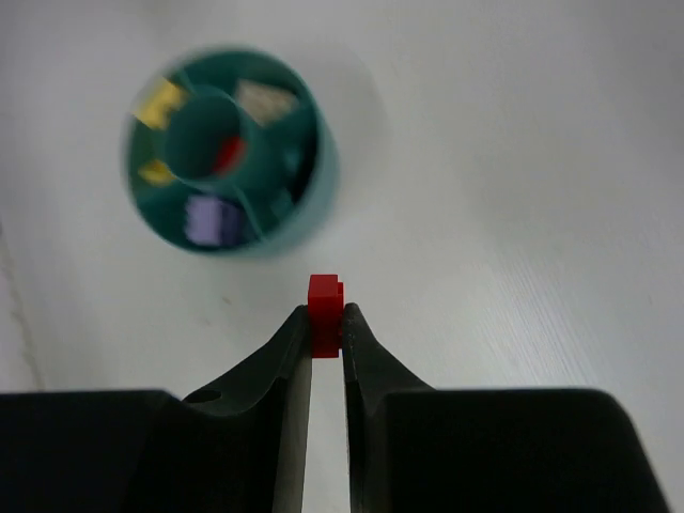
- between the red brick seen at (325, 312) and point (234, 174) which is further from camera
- point (234, 174)
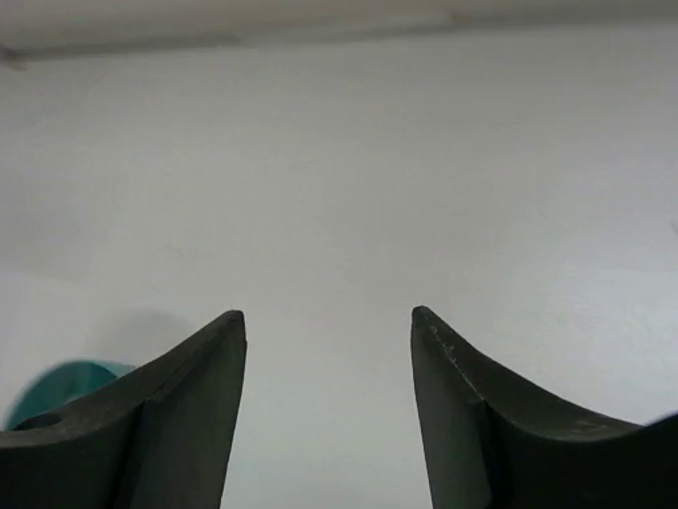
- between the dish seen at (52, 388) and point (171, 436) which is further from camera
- the dish seen at (52, 388)
